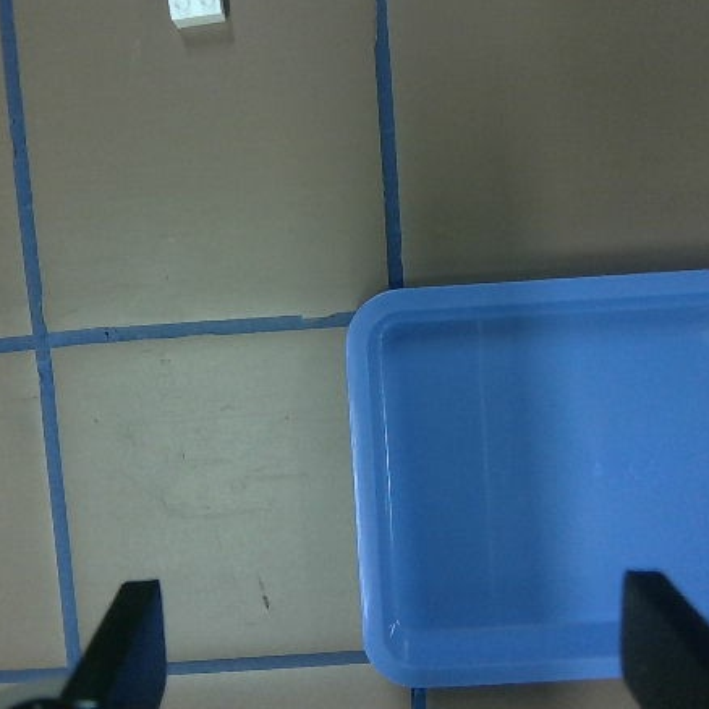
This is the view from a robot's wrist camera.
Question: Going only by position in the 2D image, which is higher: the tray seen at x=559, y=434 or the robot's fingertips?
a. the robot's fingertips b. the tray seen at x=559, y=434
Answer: b.

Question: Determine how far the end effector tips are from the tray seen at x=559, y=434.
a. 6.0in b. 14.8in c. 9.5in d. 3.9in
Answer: b.

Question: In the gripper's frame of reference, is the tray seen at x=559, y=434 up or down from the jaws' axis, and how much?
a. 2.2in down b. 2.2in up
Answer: a.

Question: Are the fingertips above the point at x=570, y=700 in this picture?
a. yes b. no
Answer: a.

